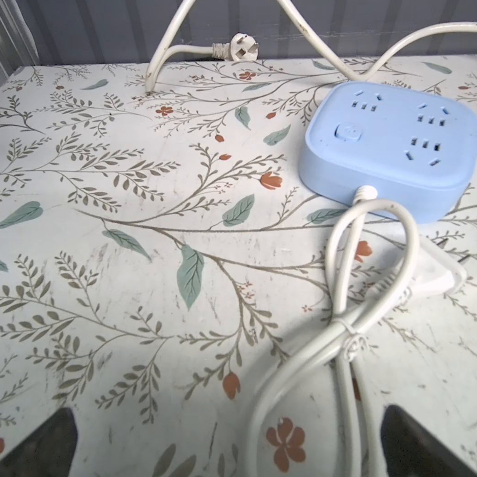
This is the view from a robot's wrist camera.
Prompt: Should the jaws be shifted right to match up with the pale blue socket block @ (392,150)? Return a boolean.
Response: True

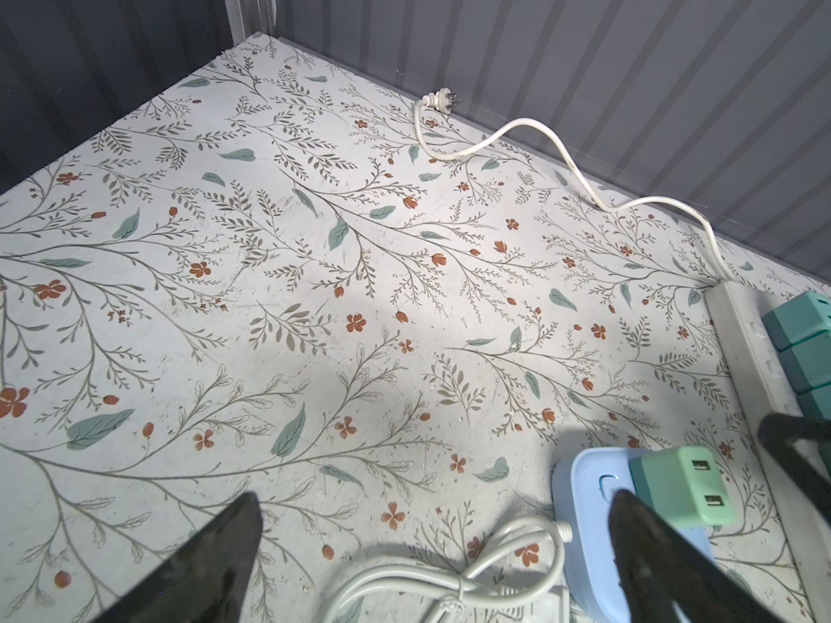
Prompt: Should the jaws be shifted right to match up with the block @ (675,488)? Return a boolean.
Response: True

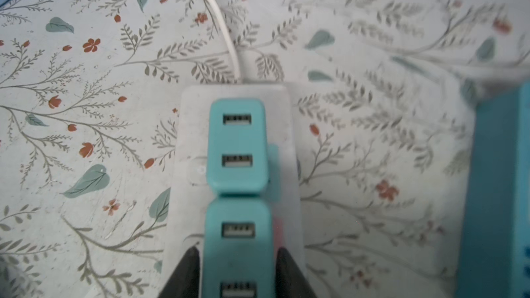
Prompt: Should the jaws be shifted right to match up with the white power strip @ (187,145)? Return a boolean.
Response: False

